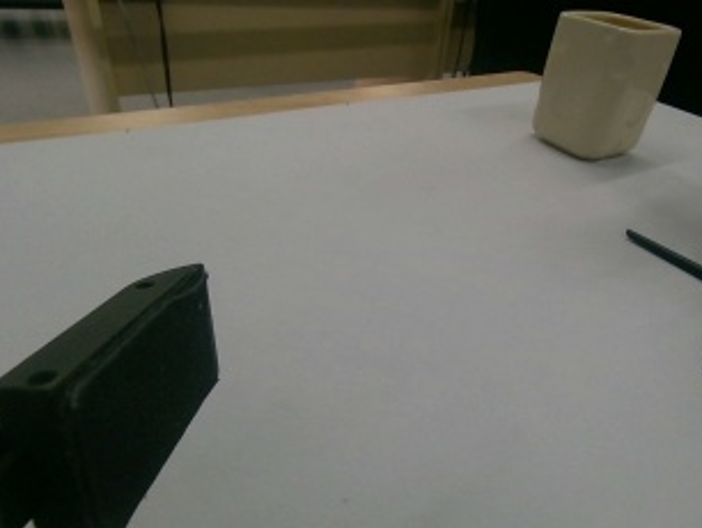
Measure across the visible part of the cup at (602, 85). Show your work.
Physical size: about 9.8 cm
Edges: (544, 71), (655, 99)
Size in pixels = sqrt((655 - 544)^2 + (99 - 71)^2) = 114 px
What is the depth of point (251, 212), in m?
0.310
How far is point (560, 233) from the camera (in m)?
0.335
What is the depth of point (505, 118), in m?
0.512
